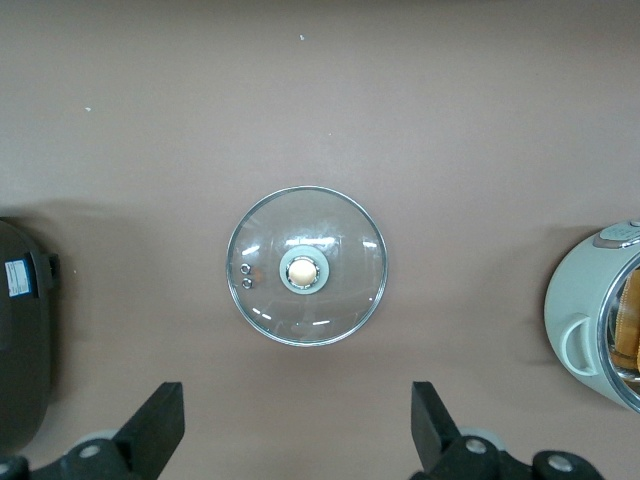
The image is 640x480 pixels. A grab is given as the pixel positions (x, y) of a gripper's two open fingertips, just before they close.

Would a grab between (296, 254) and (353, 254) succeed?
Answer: No

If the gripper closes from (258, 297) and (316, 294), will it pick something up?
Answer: No

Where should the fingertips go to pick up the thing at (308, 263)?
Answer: [[278, 252], [331, 285]]

